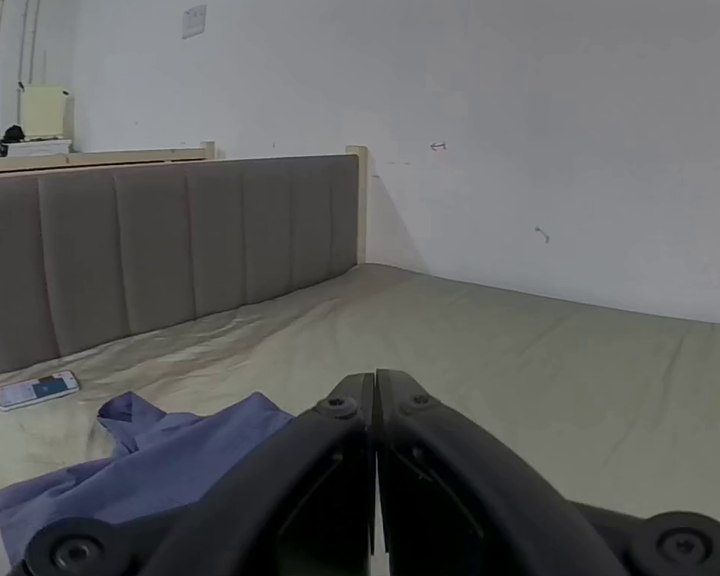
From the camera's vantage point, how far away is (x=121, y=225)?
0.764m

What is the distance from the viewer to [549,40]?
913mm

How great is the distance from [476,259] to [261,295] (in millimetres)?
620

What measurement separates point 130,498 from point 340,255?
99.4 cm

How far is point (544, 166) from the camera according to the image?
103.5 centimetres

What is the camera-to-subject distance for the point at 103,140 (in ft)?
9.015

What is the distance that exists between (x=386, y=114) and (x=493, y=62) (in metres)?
0.390

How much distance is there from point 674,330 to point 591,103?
0.606m

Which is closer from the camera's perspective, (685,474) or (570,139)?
(685,474)

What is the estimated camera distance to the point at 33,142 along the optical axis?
292.6 centimetres

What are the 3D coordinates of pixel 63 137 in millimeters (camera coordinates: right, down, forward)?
(-2795, -1228, 3213)

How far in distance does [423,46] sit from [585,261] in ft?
2.602

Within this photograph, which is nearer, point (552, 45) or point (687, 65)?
point (687, 65)

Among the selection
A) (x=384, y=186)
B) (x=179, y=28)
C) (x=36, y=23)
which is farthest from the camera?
(x=36, y=23)

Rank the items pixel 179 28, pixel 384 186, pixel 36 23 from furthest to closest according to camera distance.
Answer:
pixel 36 23
pixel 179 28
pixel 384 186

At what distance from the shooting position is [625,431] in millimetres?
557

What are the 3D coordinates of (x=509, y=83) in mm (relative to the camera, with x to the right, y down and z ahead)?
(409, -544, 1020)

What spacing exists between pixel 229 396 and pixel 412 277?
739 mm

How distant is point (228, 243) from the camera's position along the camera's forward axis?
985mm

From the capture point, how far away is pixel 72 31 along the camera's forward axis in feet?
10.007

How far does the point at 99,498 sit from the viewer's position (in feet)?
1.335

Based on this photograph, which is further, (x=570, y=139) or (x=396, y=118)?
(x=396, y=118)

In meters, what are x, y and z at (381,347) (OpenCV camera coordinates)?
(0.042, 0.121, 0.868)
